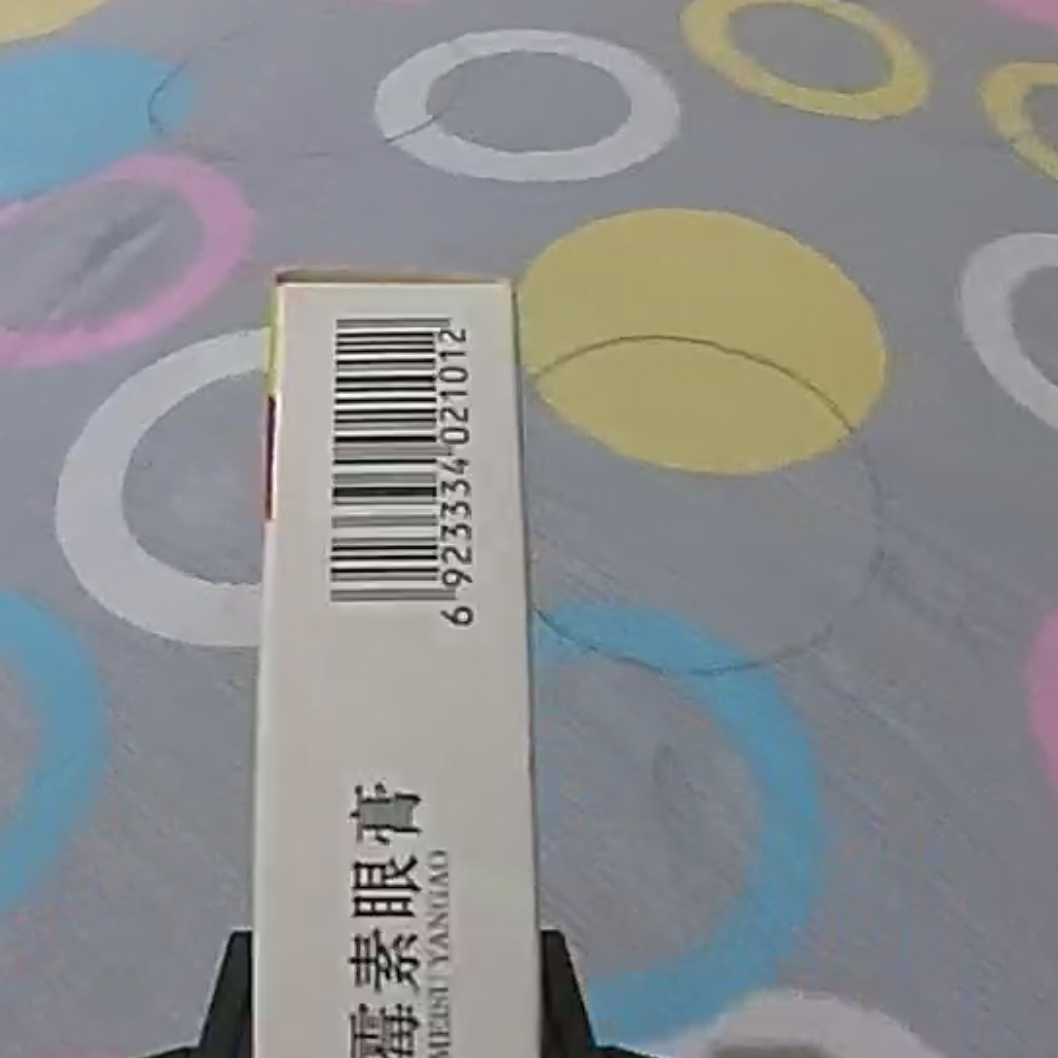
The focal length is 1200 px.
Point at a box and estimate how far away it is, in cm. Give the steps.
Location: (396, 963)
Edge pixels: (256, 818), (531, 814)
Size in the image = √((531 − 256)² + (818 − 814)²) = 275 px
Real size ≈ 2.3 cm
Distance from the camera = focal length × real size / size in the image = 1200 × 2.3 / 275 = 10.0 cm
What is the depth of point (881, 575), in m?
0.292
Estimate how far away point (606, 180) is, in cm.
37.2
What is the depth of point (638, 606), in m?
0.290
